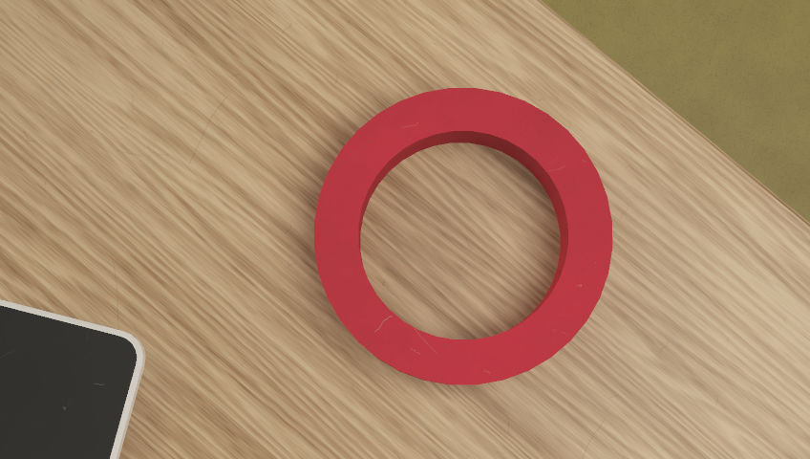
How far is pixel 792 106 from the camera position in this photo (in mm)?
1389

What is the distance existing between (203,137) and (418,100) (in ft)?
0.281

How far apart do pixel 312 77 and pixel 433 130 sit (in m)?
0.057

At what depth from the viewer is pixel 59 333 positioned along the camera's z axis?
488 mm

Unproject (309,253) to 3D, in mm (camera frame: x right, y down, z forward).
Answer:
(-36, 9, 500)

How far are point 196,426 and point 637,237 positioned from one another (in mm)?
180

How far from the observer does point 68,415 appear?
0.484 m

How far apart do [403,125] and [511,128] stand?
3.9 cm

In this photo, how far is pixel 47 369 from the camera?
48.6cm

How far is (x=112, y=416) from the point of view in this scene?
0.484m

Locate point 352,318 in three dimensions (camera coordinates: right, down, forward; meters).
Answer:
(-0.019, 0.032, 0.473)

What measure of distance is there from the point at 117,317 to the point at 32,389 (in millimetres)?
40

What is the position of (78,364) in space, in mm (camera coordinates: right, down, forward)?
(-120, 50, 486)

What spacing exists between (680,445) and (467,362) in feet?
0.293

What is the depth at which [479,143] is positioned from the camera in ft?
1.649

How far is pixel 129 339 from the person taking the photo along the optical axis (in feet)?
1.600

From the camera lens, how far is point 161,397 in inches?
19.42

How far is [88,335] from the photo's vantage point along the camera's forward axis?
488 mm
